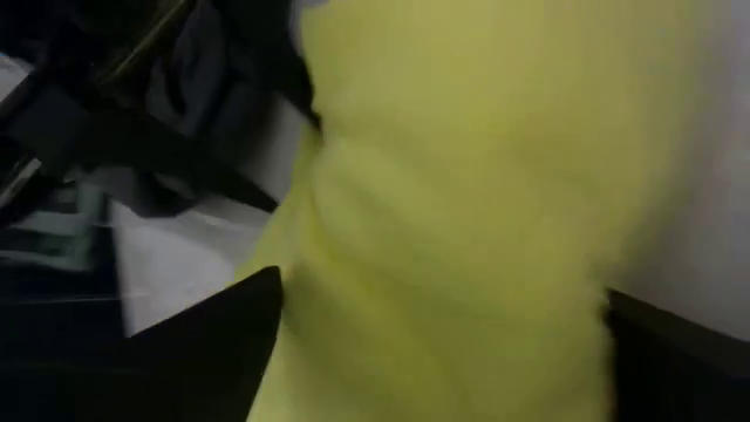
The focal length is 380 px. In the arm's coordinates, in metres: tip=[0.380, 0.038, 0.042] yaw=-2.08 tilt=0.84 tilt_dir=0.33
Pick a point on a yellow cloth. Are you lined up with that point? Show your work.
Yellow cloth: pixel (470, 223)
Going straight down, the gripper lands at: (413, 277)
Offset right in the picture ≈ 0.019 m
Offset up in the picture ≈ 0.014 m
Picture right, in the arm's axes = (cos(yaw), sin(yaw)) = (cos(-2.08), sin(-2.08)) = (-0.487, -0.873)
Picture up, in the arm's axes = (-sin(yaw), cos(yaw)) = (0.873, -0.487)
Move = offset right × picture right + offset up × picture up = 0.019 × (-0.487, -0.873) + 0.014 × (0.873, -0.487) = (0.003, -0.023) m
Target = tip + move = (0.380, 0.038) + (0.003, -0.023) = (0.383, 0.015) m
Distance to move = √(0.003² + (-0.023)²) = 0.023 m
Lined up (within 0.02 m)? 0.023 ≥ 0.02, so no
